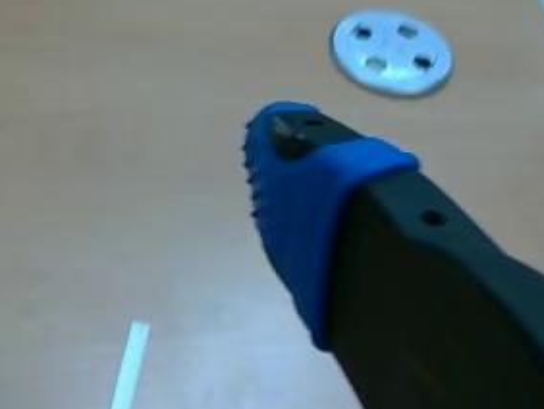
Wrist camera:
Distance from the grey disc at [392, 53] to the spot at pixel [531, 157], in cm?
10.0 centimetres
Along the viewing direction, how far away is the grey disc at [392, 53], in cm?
47.3 centimetres
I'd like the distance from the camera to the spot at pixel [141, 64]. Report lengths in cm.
45.5 centimetres
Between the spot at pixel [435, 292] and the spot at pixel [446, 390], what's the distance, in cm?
1.1 centimetres
